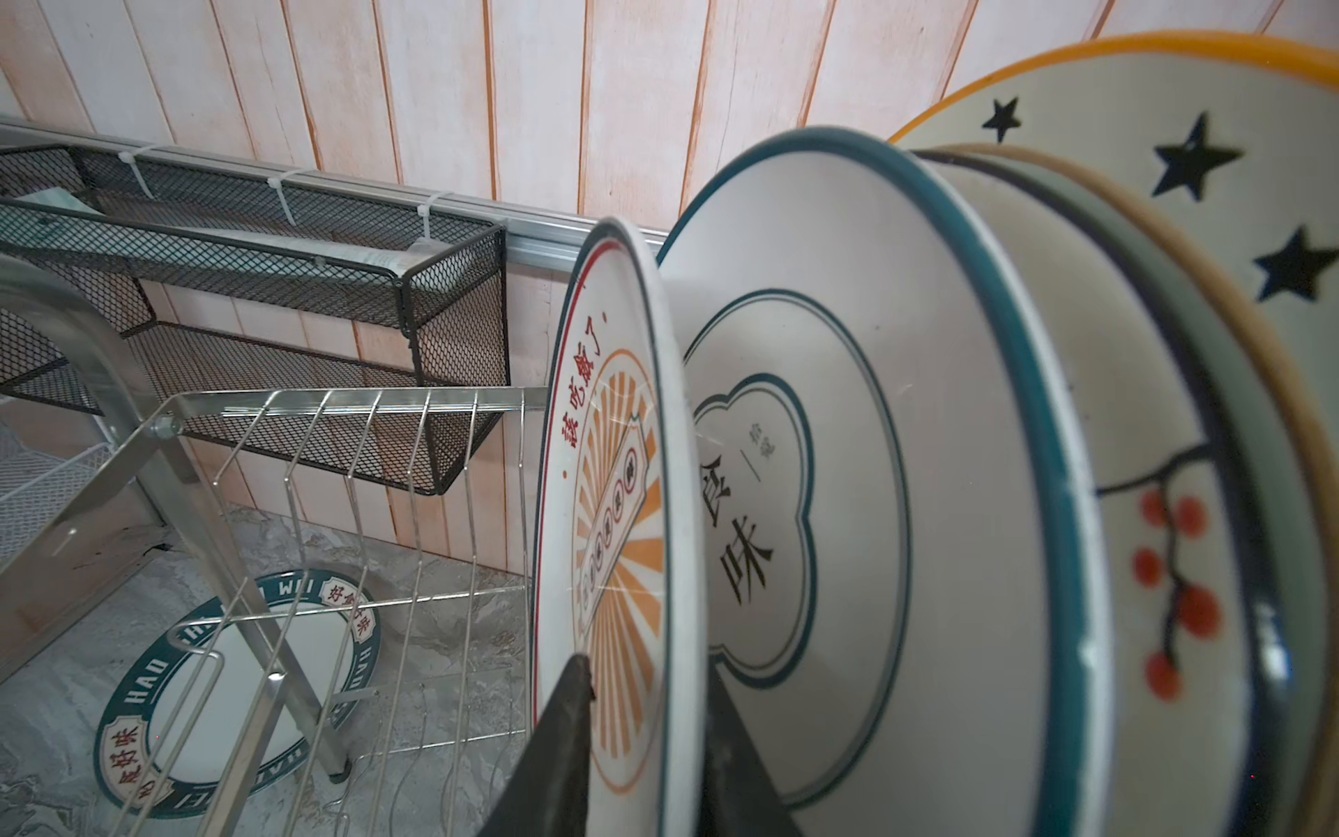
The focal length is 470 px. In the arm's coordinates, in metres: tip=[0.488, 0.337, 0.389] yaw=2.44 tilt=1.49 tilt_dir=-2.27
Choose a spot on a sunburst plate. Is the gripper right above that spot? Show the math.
Sunburst plate: pixel (616, 508)
Where the gripper would land: (645, 679)
Gap right in the image ≈ -0.010 m
Gap up in the image ≈ 0.047 m
Image right, in the arm's axes = (cos(yaw), sin(yaw)) = (cos(2.44), sin(2.44)) = (-0.764, 0.645)
Image up, in the arm's axes = (-sin(yaw), cos(yaw)) = (-0.645, -0.764)
Move = gap right * image right + gap up * image up = -0.010 * (-0.764, 0.645) + 0.047 * (-0.645, -0.764) = (-0.023, -0.042) m
Goal = tip + move = (0.488, 0.337) + (-0.023, -0.042) = (0.465, 0.295) m
Length of the move = sqrt((-0.023)^2 + (-0.042)^2) = 0.048 m
Lined up (within 0.02 m)? 0.048 >= 0.02, so no
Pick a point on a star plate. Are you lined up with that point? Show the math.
Star plate: pixel (1160, 145)
Where the gripper would land: (645, 679)
Gap right in the image ≈ 0.101 m
Gap up in the image ≈ 0.057 m
Image right, in the arm's axes = (cos(yaw), sin(yaw)) = (cos(2.44), sin(2.44)) = (-0.764, 0.645)
Image up, in the arm's axes = (-sin(yaw), cos(yaw)) = (-0.645, -0.764)
Move = gap right * image right + gap up * image up = 0.101 * (-0.764, 0.645) + 0.057 * (-0.645, -0.764) = (-0.114, 0.022) m
Goal = tip + move = (0.488, 0.337) + (-0.114, 0.022) = (0.374, 0.359) m
Length of the move = sqrt((-0.114)^2 + 0.022^2) = 0.116 m
Lined up (within 0.02 m)? 0.116 >= 0.02, so no
